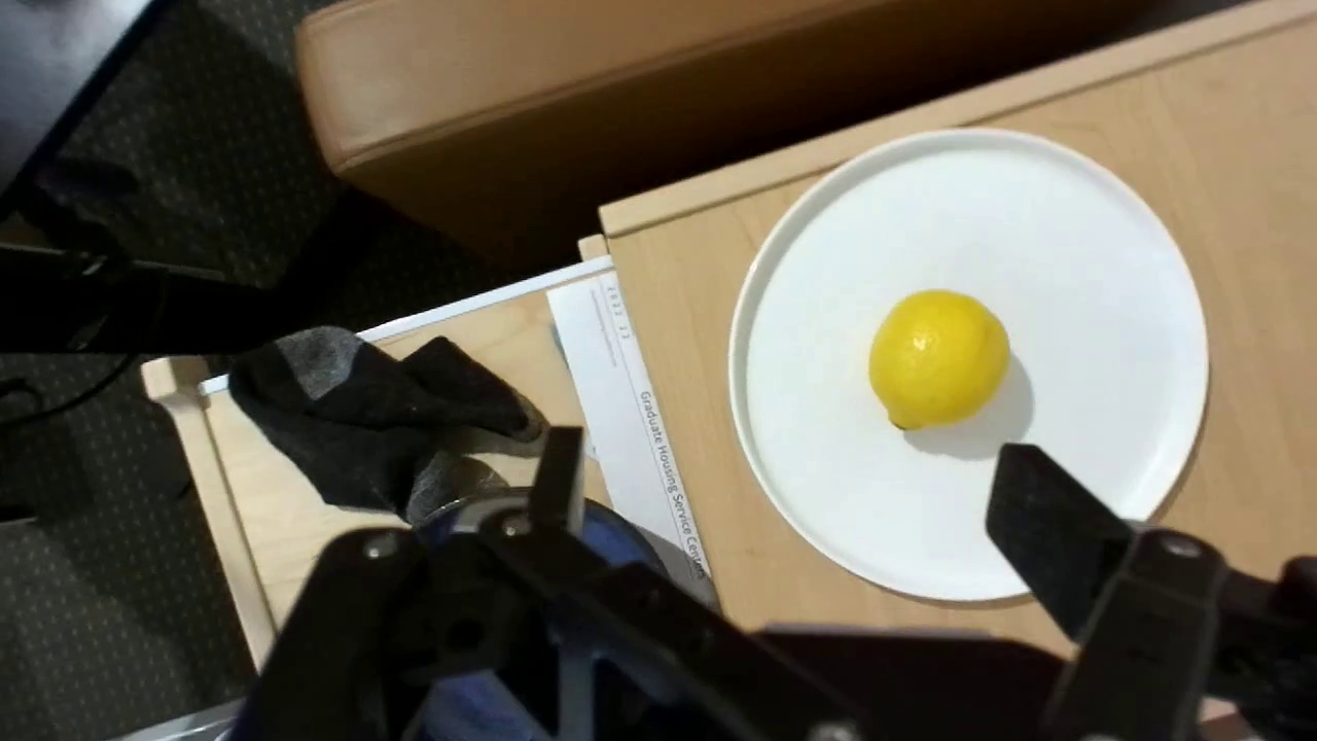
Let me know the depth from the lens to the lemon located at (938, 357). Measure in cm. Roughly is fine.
37
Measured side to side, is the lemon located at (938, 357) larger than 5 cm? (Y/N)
Y
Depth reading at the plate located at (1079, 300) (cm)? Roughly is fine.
43
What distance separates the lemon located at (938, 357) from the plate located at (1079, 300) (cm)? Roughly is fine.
12
